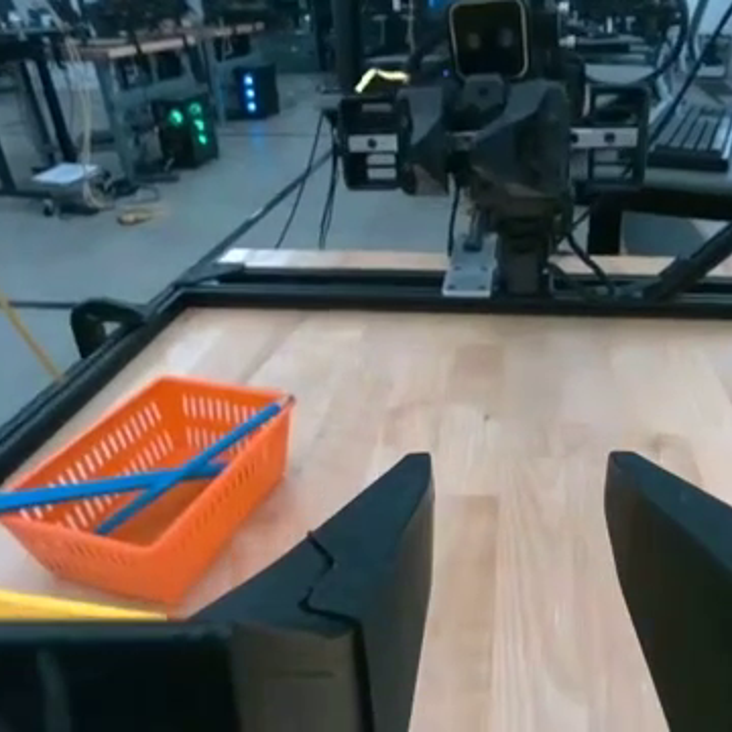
Between the blue pen at pixel [271, 409] and the orange tray at pixel [145, 562], my fingertips are closest to the orange tray.
